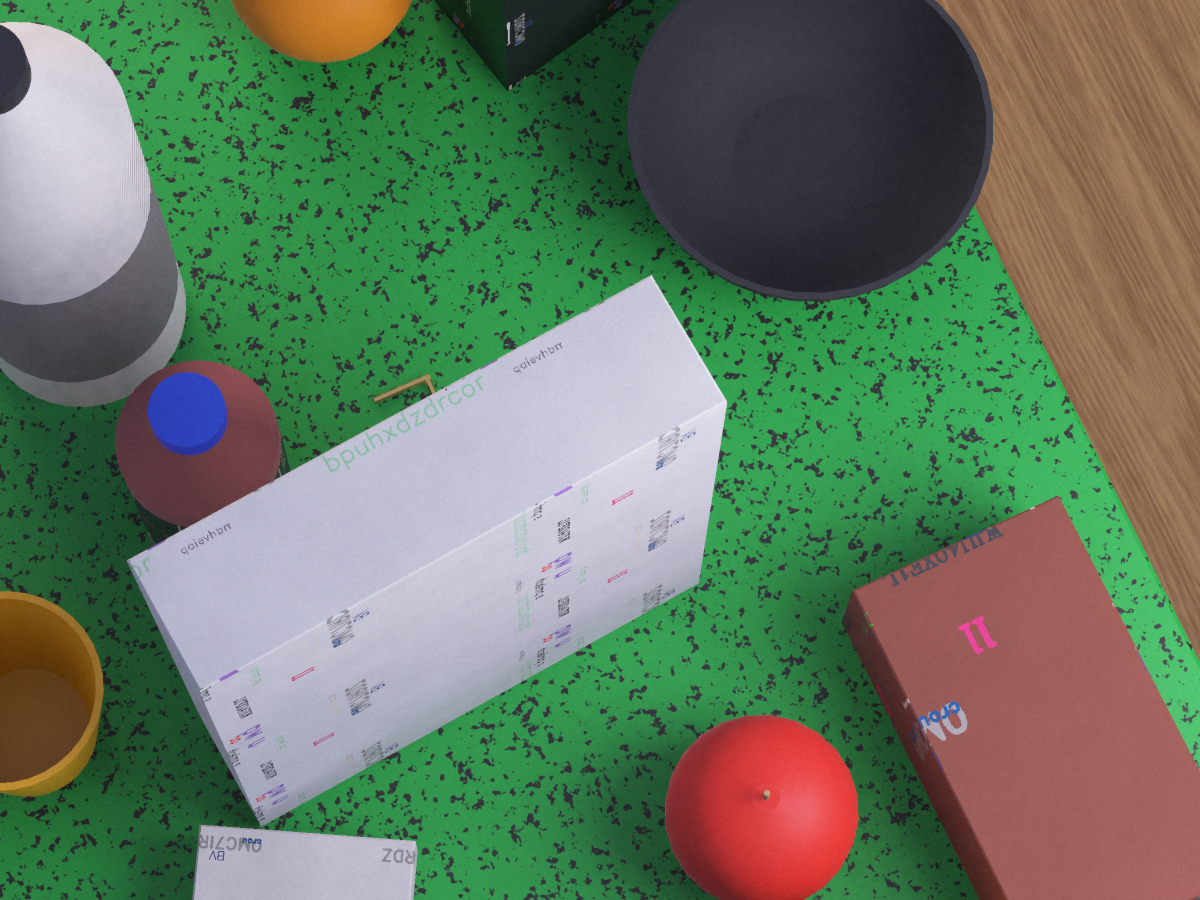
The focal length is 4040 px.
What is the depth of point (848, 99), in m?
1.75
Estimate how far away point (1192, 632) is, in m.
2.44
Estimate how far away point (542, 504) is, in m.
1.41
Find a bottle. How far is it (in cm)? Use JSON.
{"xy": [196, 444], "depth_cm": 155.9}
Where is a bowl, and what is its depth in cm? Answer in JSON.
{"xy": [810, 139], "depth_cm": 174.9}
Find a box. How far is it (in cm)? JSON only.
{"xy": [444, 551], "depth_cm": 140.1}
